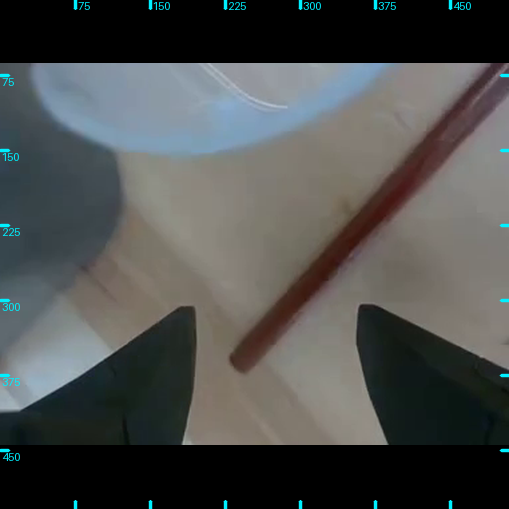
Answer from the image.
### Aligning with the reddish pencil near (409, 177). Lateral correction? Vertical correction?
33 millimetres right and 34 millimetres up.

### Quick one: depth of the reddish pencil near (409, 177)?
About 109 millimetres.

